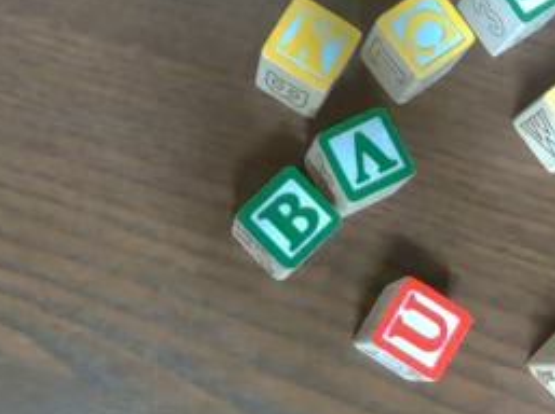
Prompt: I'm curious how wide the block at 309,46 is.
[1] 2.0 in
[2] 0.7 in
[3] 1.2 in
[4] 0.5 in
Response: 3

